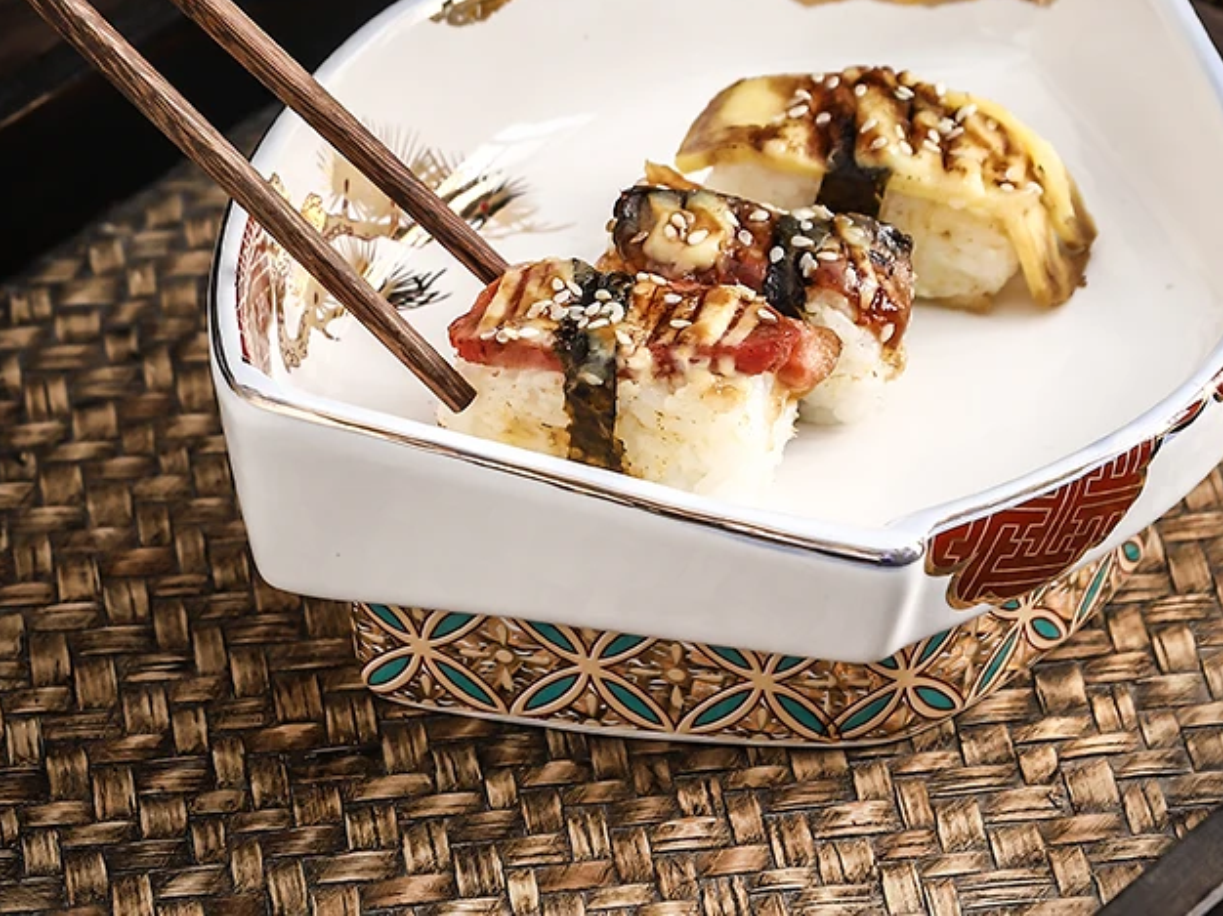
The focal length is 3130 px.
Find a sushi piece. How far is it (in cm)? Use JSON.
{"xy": [903, 176], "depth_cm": 57.5}
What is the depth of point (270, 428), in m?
0.495
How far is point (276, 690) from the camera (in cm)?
54.7
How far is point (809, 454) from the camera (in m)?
0.546
